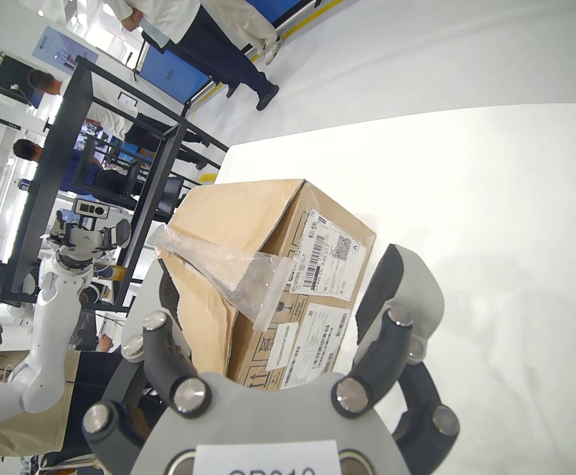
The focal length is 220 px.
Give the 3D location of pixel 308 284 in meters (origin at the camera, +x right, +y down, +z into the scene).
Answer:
(0.026, 0.047, 0.226)

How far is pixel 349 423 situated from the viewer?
0.169ft

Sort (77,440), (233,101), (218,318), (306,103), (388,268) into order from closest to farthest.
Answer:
(388,268) → (218,318) → (77,440) → (306,103) → (233,101)

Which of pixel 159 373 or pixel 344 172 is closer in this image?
pixel 159 373

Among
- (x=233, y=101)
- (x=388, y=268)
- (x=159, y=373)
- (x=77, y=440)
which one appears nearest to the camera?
(x=159, y=373)

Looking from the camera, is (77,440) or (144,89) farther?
(144,89)

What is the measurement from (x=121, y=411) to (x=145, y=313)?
3.3 centimetres

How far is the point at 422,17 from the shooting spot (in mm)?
959

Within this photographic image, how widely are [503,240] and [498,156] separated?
3.85 inches

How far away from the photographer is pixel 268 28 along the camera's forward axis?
165.6 centimetres

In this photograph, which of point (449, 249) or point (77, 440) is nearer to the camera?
point (449, 249)

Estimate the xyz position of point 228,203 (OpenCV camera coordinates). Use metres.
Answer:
(-0.069, -0.044, 0.277)

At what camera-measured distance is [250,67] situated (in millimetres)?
1476

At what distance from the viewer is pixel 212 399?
5.6 cm

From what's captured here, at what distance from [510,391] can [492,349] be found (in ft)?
0.12

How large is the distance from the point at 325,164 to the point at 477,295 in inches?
11.96

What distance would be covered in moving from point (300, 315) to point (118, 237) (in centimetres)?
41.8

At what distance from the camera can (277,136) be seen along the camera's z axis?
141.4cm

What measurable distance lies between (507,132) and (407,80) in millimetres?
959

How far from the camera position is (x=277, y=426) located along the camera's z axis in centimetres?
5.1

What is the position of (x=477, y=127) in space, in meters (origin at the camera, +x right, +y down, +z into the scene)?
(0.241, -0.139, 0.249)

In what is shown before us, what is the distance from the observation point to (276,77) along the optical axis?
1.66 meters

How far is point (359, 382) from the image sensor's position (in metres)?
0.06
